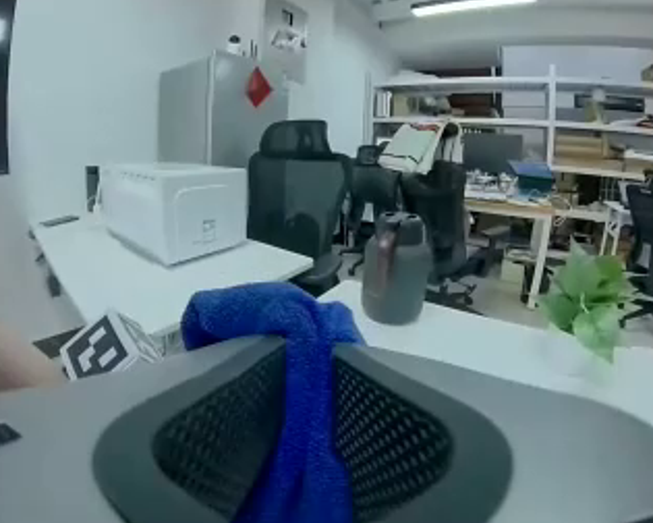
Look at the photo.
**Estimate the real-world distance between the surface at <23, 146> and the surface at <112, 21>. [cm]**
Best guess: 77.7 cm.

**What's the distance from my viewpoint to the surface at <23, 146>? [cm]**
About 98.8 cm.

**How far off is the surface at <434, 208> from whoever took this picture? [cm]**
About 169.6 cm.

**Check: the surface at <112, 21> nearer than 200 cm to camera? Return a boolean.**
True

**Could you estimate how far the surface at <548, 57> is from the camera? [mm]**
Estimated at 3352 mm.

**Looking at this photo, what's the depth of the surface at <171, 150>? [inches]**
I'd say 57.3 in.

